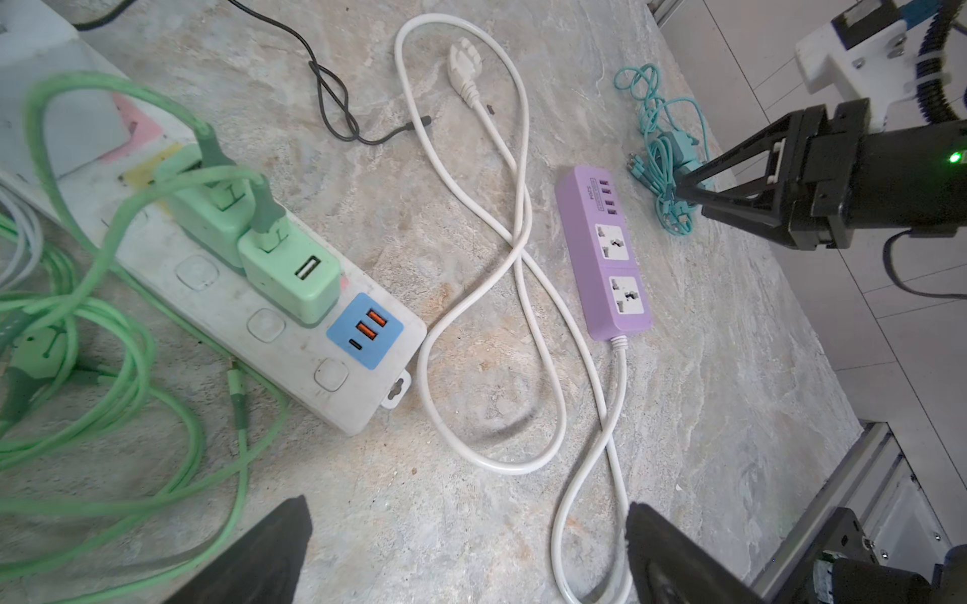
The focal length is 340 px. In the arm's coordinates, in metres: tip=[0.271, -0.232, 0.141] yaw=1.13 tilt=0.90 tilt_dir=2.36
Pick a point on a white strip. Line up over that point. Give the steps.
White strip: at (224, 303)
Spot straight below the gripper: (377, 486)
Gap right in the picture ≈ -0.092 m
Gap up in the picture ≈ 0.086 m
Picture right, in the arm's axes = (cos(yaw), sin(yaw)) = (cos(1.13), sin(1.13)) = (0.427, 0.904)
Picture up, in the arm's axes = (-sin(yaw), cos(yaw)) = (-0.904, 0.427)
Move = gap right · picture right + gap up · picture up = -0.092 · (0.427, 0.904) + 0.086 · (-0.904, 0.427) = (-0.117, -0.046) m
Target = tip + move = (0.271, -0.232) + (-0.117, -0.046) = (0.154, -0.278) m
Length of the move = √((-0.117)² + (-0.046)²) = 0.126 m
Lined up to begin with (within 0.02 m)? 0.126 ≥ 0.02, so no
